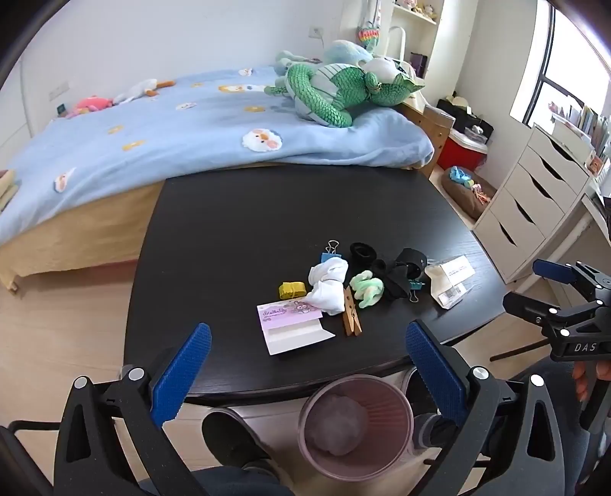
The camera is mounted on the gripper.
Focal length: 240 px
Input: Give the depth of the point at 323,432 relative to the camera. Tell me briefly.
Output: The depth is 0.437 metres.
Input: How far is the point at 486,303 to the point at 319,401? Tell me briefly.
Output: Roughly 0.416 metres in a straight line.
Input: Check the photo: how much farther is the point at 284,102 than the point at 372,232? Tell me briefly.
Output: Just about 0.346 metres.
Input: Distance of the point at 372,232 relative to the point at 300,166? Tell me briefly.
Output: Estimated: 0.211 metres.
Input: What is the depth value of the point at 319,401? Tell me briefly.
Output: The depth is 0.481 metres.
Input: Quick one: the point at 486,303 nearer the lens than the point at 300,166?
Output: yes
